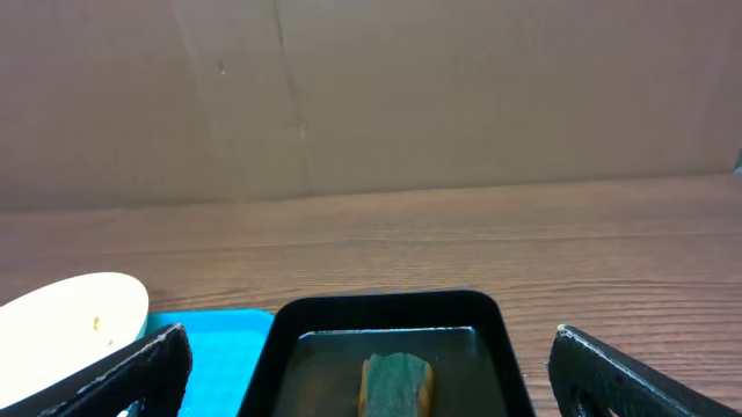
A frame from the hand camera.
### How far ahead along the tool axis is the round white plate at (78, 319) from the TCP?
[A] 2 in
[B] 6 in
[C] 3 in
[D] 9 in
D

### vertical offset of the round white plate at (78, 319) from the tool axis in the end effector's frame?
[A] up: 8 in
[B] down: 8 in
B

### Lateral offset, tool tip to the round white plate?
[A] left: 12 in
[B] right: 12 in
A

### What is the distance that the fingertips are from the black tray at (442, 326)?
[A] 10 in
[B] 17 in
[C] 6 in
A

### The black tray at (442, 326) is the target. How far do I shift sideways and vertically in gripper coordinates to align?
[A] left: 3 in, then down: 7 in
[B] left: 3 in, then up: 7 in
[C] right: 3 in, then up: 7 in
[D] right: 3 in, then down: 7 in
D

